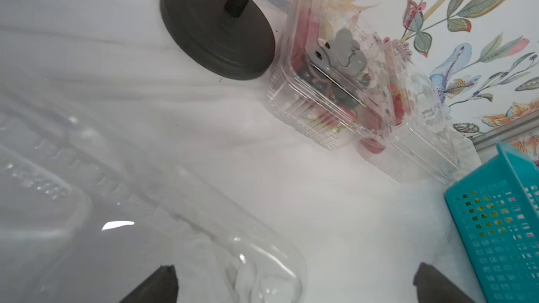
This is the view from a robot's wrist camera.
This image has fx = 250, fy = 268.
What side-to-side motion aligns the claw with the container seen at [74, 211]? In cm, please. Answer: Taken left-right from the claw, the container seen at [74, 211] is located 11.2 cm to the left.
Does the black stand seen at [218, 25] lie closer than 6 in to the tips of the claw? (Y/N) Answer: N
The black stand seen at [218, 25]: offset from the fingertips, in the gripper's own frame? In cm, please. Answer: In the end effector's own frame, reaching the black stand seen at [218, 25] takes a move of 7.0 cm to the left, 7.4 cm up and 17.4 cm forward.
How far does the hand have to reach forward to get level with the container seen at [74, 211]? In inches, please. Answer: The axial distance from the jaws to the container seen at [74, 211] is 1.3 in.
